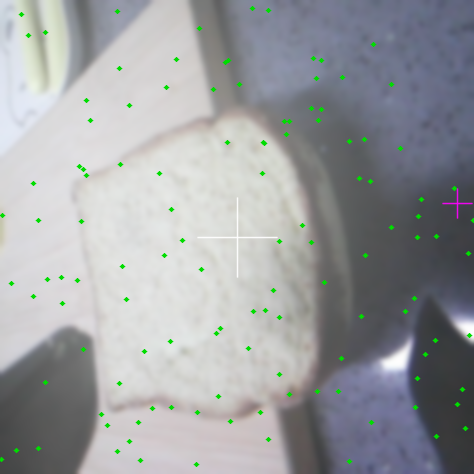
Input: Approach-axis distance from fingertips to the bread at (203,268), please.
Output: Counting only the direction the gripper points, the bread at (203,268) is ahead of the jaw tips by 6.7 cm.
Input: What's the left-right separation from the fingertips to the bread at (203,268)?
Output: The left/right displacement of the bread at (203,268) relative to the tool tip is 1.7 cm to the left.
